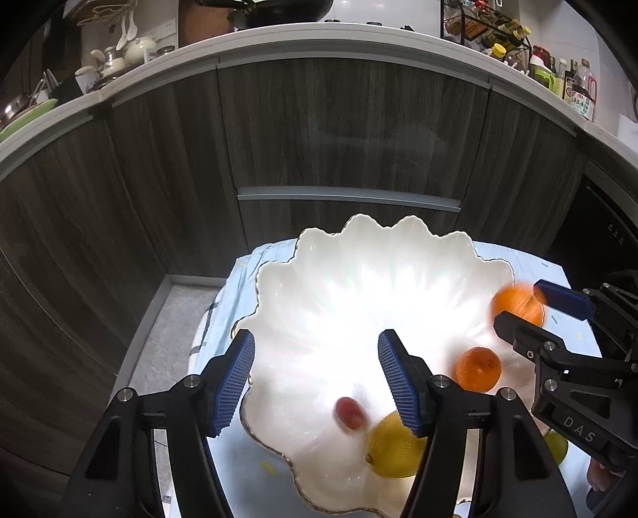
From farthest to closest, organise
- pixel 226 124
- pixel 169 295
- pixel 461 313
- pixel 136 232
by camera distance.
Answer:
pixel 169 295 → pixel 136 232 → pixel 226 124 → pixel 461 313

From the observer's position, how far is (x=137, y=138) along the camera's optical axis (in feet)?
1.46

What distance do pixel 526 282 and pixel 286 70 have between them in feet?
1.88

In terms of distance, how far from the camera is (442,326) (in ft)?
0.77

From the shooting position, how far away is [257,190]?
1.880 ft

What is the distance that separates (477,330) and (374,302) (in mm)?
124

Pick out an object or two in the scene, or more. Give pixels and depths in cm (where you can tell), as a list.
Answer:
- yellow lemon (392, 449): 11.6 cm
- small dark red fruit (351, 412): 17.2 cm
- green fruit (556, 449)
- large orange (518, 307): 11.2 cm
- small orange (477, 367): 16.4 cm
- white scalloped bowl (359, 270): 26.0 cm

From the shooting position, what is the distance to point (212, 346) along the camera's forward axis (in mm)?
214

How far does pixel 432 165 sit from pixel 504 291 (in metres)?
0.46

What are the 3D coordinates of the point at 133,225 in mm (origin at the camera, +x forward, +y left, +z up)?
(618, 590, 150)

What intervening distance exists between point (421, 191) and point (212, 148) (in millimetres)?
516

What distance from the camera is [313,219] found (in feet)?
2.05

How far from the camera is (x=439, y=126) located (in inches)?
16.30

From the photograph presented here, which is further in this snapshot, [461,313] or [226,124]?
[226,124]

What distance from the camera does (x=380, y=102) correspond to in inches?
15.66

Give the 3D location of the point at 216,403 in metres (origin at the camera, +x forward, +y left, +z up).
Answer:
(0.067, 0.033, -0.044)

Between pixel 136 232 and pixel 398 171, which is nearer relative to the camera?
pixel 398 171

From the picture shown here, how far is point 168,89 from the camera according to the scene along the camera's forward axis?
14.41 inches
